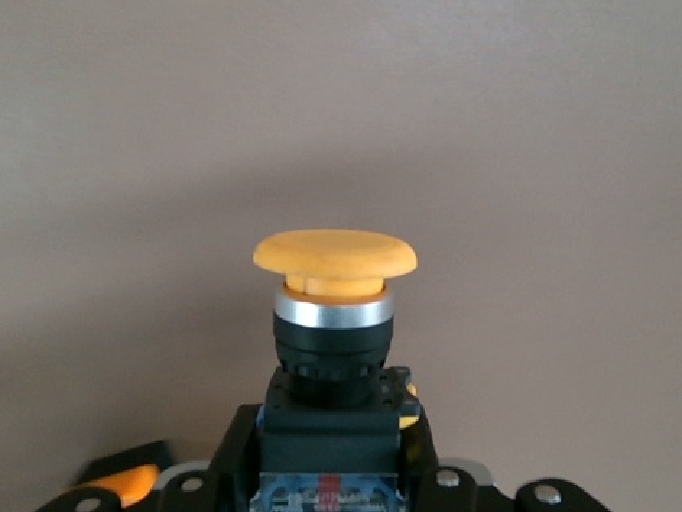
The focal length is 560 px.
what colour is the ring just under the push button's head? silver
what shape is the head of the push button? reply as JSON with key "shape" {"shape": "mushroom, wide rounded disc on a narrower stem"}
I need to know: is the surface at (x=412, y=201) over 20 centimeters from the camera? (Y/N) Y
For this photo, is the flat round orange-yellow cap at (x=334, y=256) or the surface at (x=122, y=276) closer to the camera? flat round orange-yellow cap at (x=334, y=256)
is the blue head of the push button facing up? It's facing up, but the head is orange-yellow, not blue.
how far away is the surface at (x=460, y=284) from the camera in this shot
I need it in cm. 40.0
